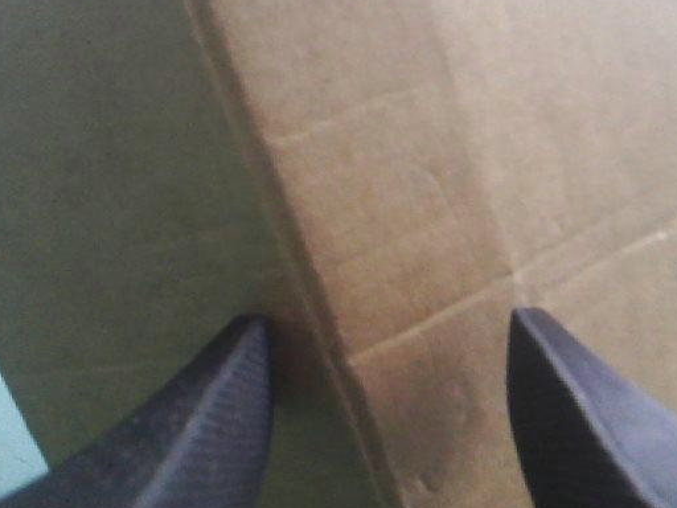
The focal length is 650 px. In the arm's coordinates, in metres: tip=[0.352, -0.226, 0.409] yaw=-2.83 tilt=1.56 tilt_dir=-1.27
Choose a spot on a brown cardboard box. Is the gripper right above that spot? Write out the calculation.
Brown cardboard box: at (495, 99)
Where the gripper would land: (392, 357)
Offset right in the image: about -0.011 m, ignoring height (the point only appears right of the landing spot because of the viewpoint)
Offset up in the image: about 0.039 m
Image right, in the arm's axes = (cos(yaw), sin(yaw)) = (cos(-2.83), sin(-2.83)) = (-0.952, -0.307)
Image up, in the arm's axes = (-sin(yaw), cos(yaw)) = (0.307, -0.952)
Move = offset right * image right + offset up * image up = -0.011 * (-0.952, -0.307) + 0.039 * (0.307, -0.952) = (0.022, -0.034) m
New position = tip + move = (0.352, -0.226) + (0.022, -0.034) = (0.374, -0.260) m
Length of the move = sqrt(0.022^2 + (-0.034)^2) = 0.040 m
Lined up (within 0.02 m)? 0.040 >= 0.02, so no
